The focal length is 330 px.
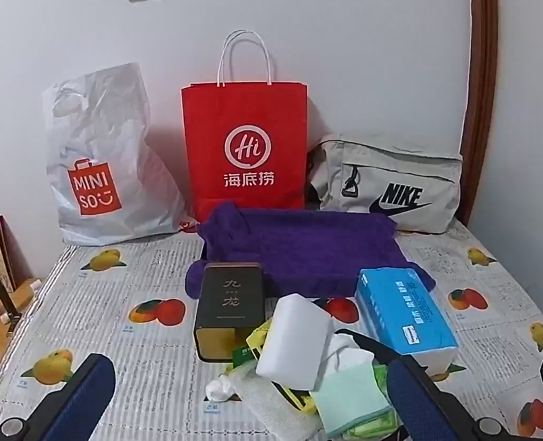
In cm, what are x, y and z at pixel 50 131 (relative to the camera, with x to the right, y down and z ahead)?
(-36.5, -16.5, 44.1)

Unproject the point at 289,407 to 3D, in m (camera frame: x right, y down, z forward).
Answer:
(0.021, 0.195, 0.302)

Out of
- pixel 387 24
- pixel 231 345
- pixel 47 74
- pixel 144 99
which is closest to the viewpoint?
pixel 231 345

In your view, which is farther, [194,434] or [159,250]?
[159,250]

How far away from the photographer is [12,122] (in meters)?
0.57

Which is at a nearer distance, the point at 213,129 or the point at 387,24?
the point at 213,129

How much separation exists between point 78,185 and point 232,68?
38.7cm

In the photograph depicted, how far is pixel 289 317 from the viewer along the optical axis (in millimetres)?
288

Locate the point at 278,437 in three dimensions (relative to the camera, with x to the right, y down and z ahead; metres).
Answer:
(0.010, 0.212, 0.270)

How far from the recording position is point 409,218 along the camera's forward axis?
2.109 feet

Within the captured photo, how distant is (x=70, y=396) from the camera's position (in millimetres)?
68

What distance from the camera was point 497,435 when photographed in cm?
5.3

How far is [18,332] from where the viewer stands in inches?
14.06

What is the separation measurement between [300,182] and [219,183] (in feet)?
0.53

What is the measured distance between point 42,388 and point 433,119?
3.179 feet

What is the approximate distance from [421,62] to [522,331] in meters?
0.63

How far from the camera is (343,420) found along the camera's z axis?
0.840 feet

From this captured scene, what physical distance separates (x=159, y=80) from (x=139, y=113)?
0.600 ft

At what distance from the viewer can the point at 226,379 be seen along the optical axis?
316mm

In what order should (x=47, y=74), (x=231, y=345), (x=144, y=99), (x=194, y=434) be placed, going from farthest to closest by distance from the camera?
(x=47, y=74)
(x=144, y=99)
(x=231, y=345)
(x=194, y=434)

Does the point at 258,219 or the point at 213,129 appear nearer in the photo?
the point at 213,129

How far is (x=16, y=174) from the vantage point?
2.060 feet

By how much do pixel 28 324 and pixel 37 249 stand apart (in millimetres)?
448
